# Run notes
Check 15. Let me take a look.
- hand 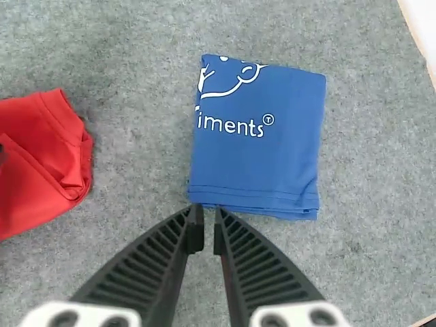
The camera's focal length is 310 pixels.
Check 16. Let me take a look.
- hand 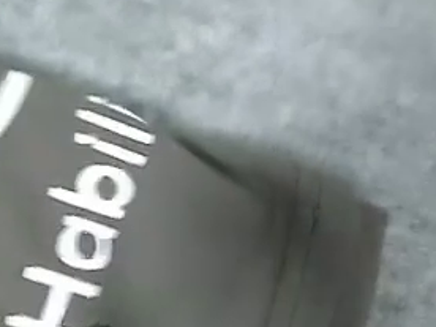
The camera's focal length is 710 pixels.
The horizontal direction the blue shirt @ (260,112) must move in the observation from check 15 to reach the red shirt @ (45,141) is left.
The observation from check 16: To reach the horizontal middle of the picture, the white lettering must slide right.
